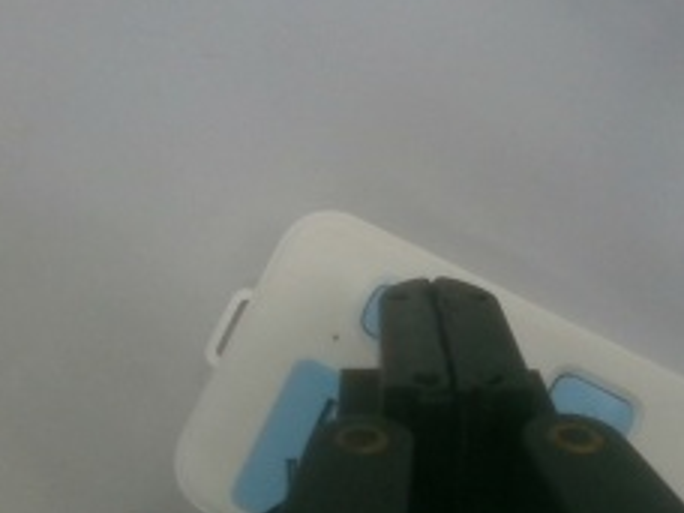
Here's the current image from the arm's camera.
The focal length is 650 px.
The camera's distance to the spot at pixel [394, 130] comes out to 0.174 m.
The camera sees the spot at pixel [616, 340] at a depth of 0.164 m.
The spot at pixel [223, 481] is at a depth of 0.136 m.
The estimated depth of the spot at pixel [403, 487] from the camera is 0.064 m.
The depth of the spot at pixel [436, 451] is 0.080 m.
